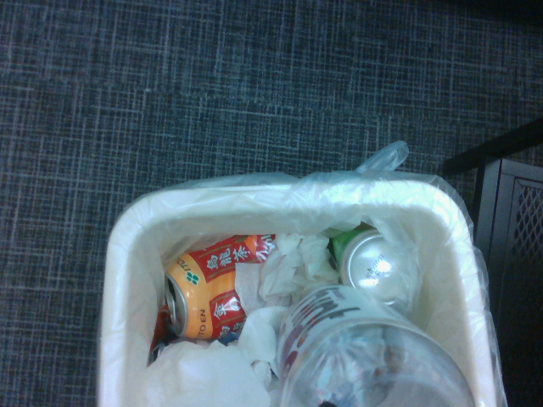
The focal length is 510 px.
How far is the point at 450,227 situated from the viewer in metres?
0.325

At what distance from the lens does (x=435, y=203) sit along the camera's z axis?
325 mm

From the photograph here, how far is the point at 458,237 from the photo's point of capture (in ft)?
1.066

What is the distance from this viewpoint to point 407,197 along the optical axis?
1.067 feet
